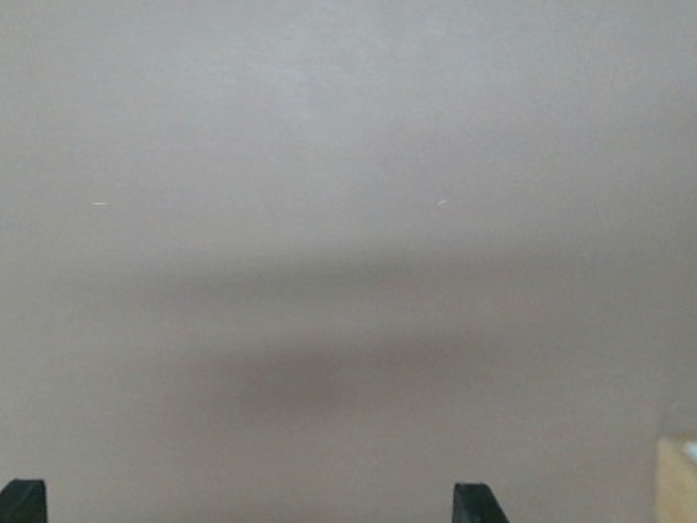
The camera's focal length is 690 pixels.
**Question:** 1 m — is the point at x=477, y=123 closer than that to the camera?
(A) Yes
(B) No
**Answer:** (A) Yes

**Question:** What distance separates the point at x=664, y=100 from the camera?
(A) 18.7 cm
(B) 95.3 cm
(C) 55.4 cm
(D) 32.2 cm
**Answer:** (C) 55.4 cm

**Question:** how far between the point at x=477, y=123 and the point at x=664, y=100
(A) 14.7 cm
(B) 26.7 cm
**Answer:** (A) 14.7 cm

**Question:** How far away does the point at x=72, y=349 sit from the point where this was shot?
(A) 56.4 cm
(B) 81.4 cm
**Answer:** (A) 56.4 cm

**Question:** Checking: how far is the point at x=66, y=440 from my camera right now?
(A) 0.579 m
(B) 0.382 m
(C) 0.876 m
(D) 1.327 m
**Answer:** (A) 0.579 m

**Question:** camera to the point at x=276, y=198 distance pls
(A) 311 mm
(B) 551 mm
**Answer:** (B) 551 mm

